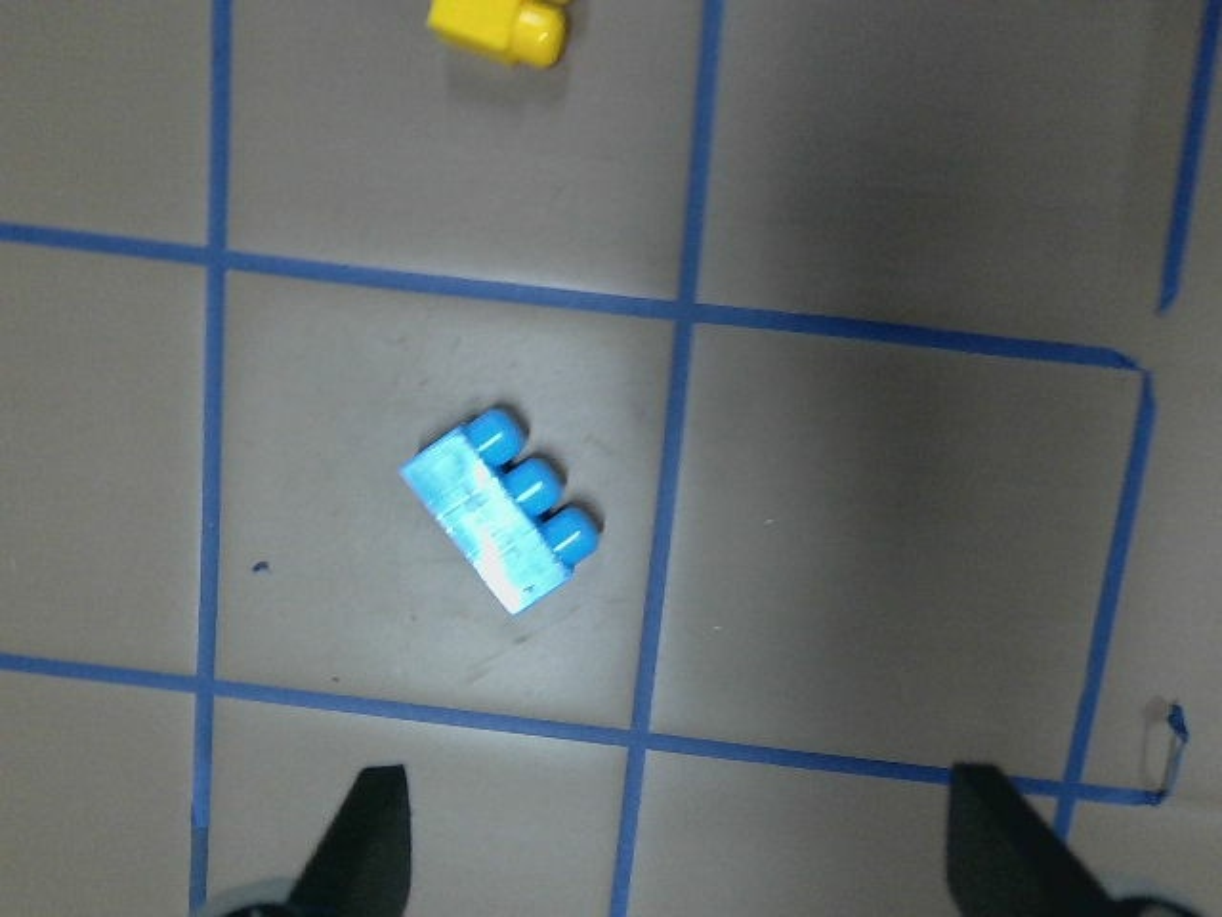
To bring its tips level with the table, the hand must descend 29.8 cm.
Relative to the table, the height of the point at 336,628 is 0.0 cm.
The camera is 44.6 cm above the table.
